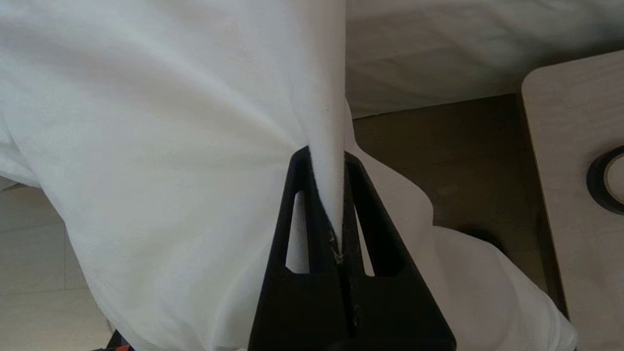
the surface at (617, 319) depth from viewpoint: 0.31 meters
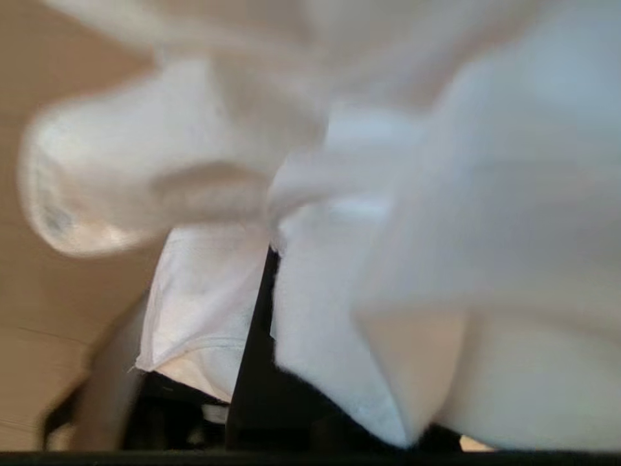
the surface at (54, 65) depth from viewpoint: 0.82 meters
